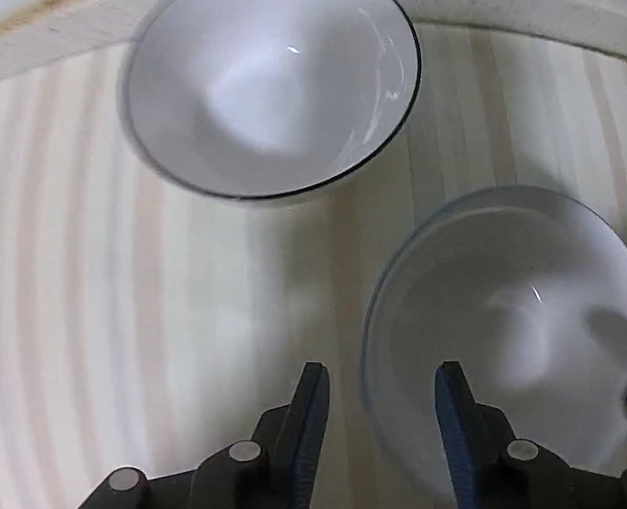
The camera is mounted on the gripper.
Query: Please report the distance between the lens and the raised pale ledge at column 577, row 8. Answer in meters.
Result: I'd say 0.168 meters.
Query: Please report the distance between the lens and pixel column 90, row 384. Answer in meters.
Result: I'd say 0.177 meters.
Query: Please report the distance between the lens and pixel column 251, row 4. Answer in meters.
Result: I'd say 0.168 meters.
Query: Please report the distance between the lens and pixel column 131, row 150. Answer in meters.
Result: I'd say 0.190 meters.
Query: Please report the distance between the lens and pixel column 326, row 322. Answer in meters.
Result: I'd say 0.177 meters.
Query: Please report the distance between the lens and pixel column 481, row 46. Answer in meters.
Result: I'd say 0.191 meters.
